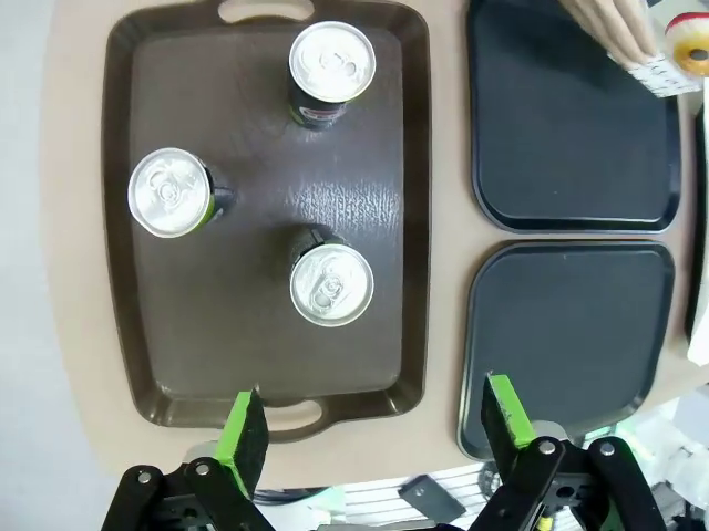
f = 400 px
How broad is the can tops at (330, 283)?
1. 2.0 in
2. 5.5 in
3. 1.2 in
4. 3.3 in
1
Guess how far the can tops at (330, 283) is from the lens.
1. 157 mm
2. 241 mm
2
